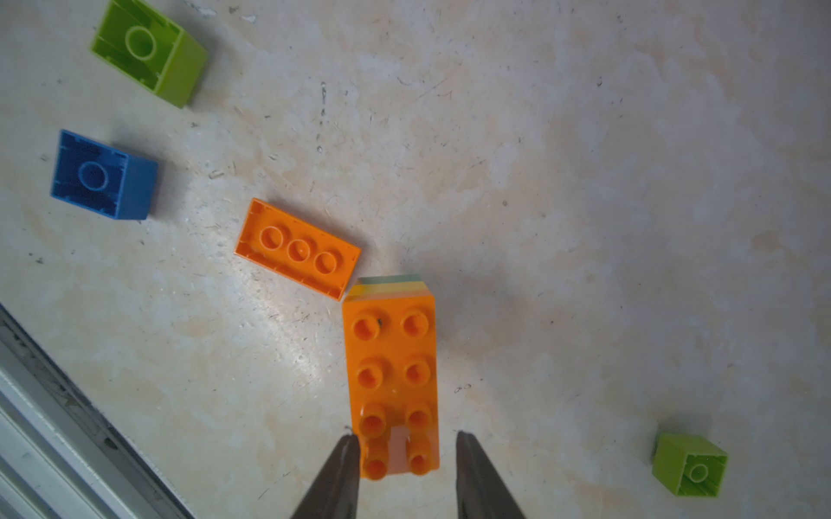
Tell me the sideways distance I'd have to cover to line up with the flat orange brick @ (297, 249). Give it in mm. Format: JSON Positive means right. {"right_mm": -68}
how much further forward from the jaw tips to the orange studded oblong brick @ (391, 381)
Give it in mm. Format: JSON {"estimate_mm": 19}
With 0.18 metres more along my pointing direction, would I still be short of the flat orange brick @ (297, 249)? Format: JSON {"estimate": false}
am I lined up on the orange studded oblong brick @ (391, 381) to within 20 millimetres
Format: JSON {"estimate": true}
